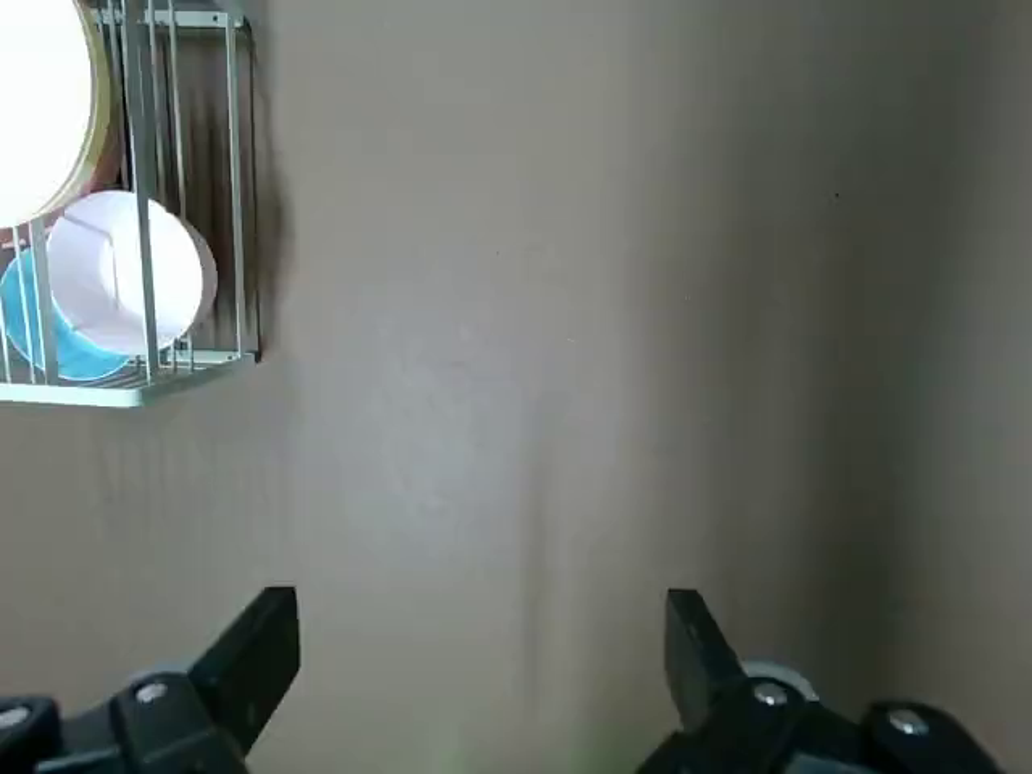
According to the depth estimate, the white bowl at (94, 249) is 18.9 in from the camera.
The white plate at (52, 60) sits 14.6 in from the camera.
